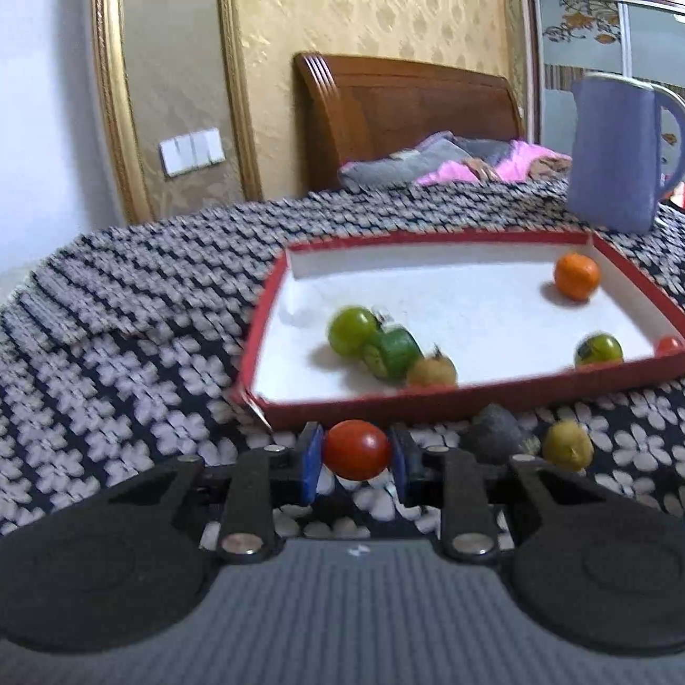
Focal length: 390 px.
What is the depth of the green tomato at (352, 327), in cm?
25.0
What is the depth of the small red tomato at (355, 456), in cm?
13.4
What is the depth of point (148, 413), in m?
0.23
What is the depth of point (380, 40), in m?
1.24
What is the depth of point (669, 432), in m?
0.18
